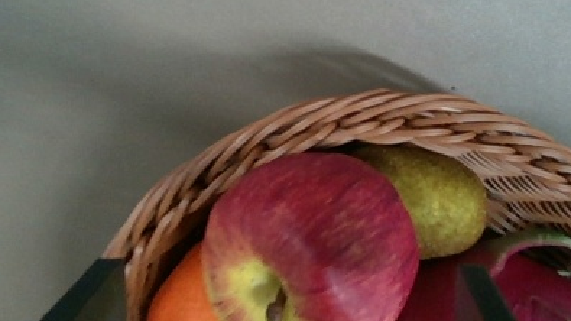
the small yellow-green fruit @ (443,194) left-right relation to gripper: right
the small yellow-green fruit @ (443,194) forward offset from the fingertips along the gripper's pointing direction: 0.06 meters
Wrist image vertical direction from the tool axis for the apple @ (311,250): up
